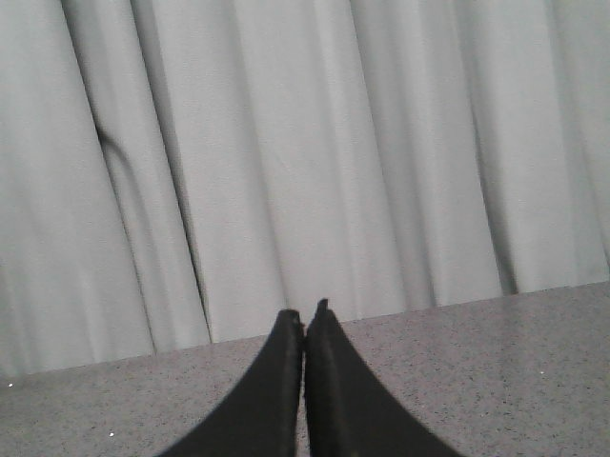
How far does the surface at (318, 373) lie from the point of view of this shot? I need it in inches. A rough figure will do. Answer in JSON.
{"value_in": 3}
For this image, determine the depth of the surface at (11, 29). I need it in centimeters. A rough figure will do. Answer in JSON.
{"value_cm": 55}
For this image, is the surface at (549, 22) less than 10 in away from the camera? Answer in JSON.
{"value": false}
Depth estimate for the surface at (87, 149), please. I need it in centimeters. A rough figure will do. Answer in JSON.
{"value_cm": 57}
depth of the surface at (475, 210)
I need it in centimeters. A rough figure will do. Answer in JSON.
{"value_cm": 63}
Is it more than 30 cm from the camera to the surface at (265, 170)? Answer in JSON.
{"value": true}
